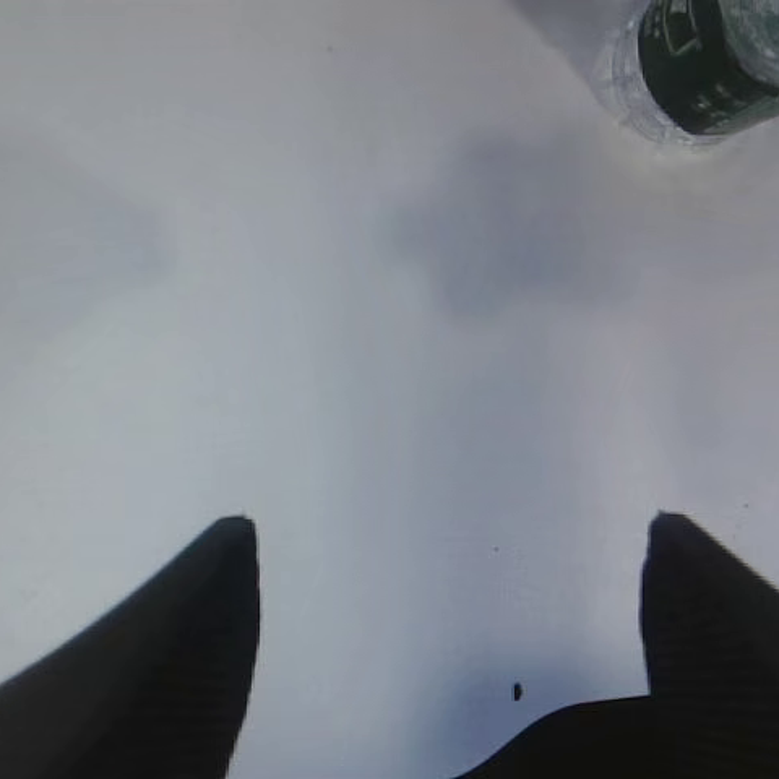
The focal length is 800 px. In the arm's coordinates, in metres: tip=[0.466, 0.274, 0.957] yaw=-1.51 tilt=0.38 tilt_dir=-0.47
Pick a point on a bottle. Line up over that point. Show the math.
Bottle: at (698, 72)
Spot straight below the gripper: (347, 427)
Offset right in the picture ≈ 0.108 m
Offset up in the picture ≈ 0.121 m
Picture right, in the arm's axes = (cos(yaw), sin(yaw)) = (cos(-1.51), sin(-1.51)) = (0.061, -0.998)
Picture up, in the arm's axes = (-sin(yaw), cos(yaw)) = (0.998, 0.061)
Move = offset right × picture right + offset up × picture up = 0.108 × (0.061, -0.998) + 0.121 × (0.998, 0.061) = (0.127, -0.100) m
New position = tip + move = (0.466, 0.274) + (0.127, -0.100) = (0.593, 0.174) m
Distance to move = √(0.127² + (-0.100)²) = 0.162 m
Lined up to begin with (within 0.02 m)? 0.162 ≥ 0.02, so no
